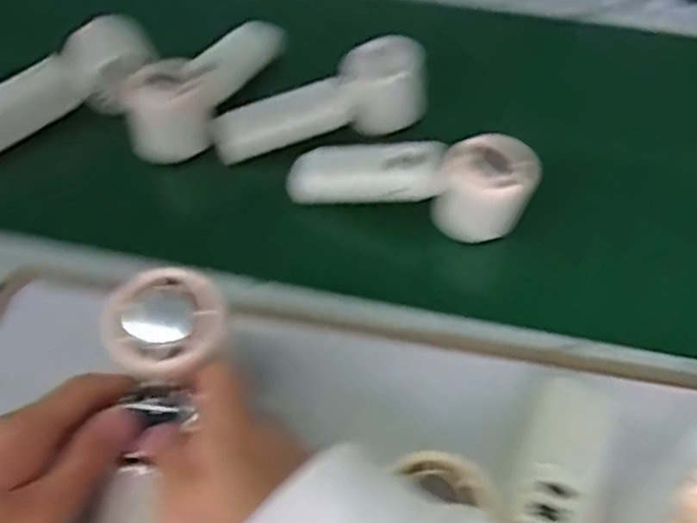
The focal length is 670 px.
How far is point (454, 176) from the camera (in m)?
0.455
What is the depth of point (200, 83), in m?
0.521
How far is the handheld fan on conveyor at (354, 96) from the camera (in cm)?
52.8
